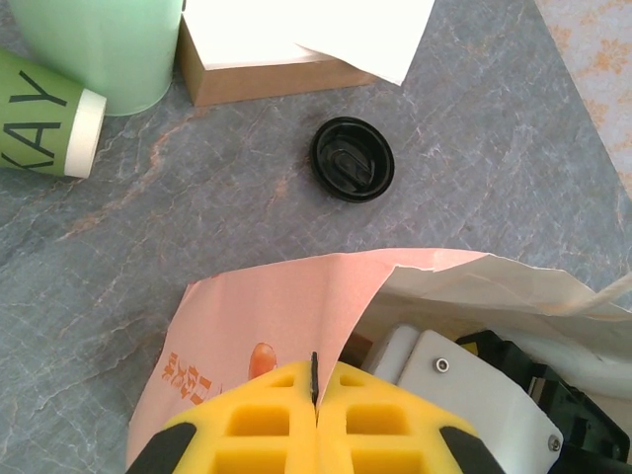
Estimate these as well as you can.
toward the lidless dark green cup, the camera-relative depth direction for the black lid: closer
To place the black lid at the lidless dark green cup, the robot would have to move it horizontally to the left in the image.
From the camera's view, relative to the lidless dark green cup, the napkin box at pixel <283, 69> is on the right.
Along the image's vertical axis, the napkin box at pixel <283, 69> is displaced from the black lid in this direction: up.
